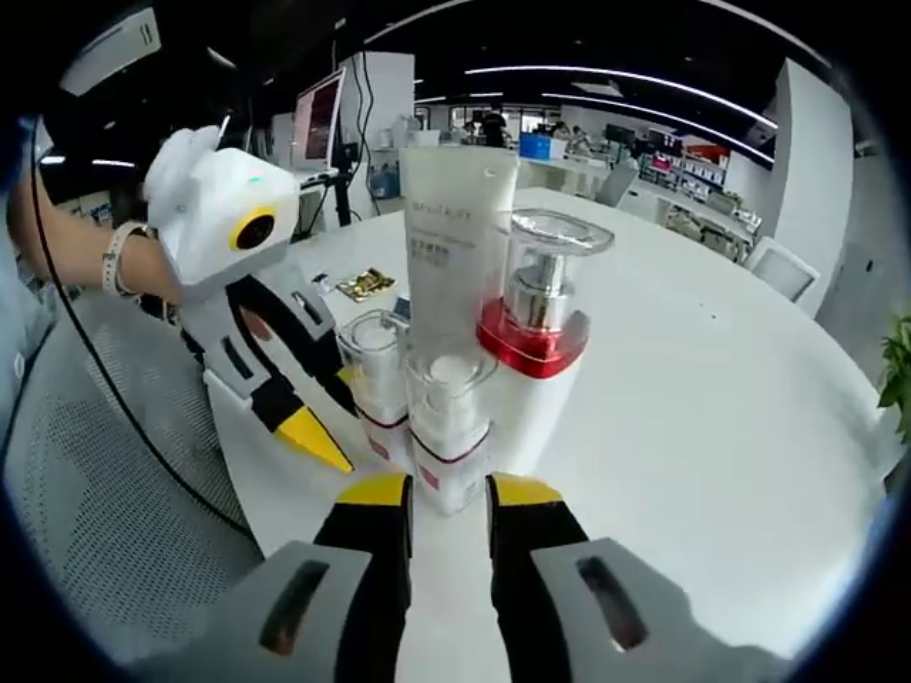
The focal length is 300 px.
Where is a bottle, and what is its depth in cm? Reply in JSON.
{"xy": [533, 327], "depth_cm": 9.8}
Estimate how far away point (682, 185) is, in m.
3.15
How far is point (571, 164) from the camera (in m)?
2.38
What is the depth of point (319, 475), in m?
0.18
